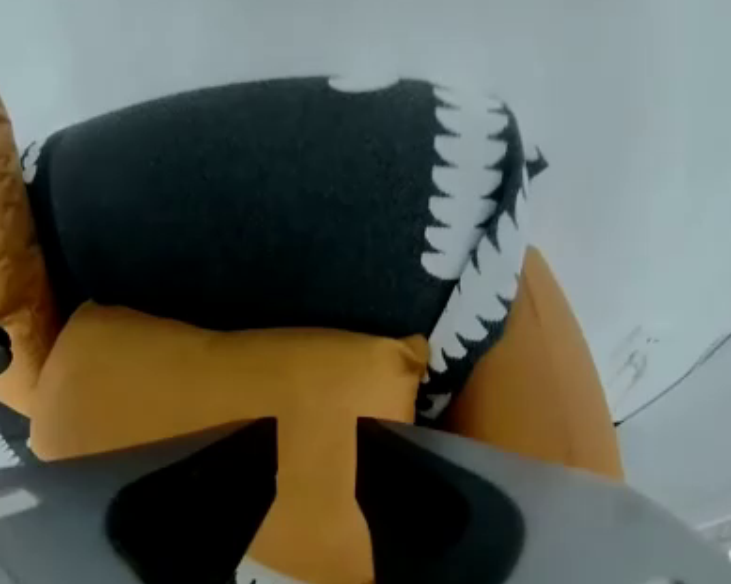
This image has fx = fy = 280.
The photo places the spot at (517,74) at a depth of 16.5 cm.
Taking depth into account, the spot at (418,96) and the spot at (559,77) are 11.8 cm apart.
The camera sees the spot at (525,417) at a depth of 14.5 cm.
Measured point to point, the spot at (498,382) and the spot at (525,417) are 2.7 cm apart.
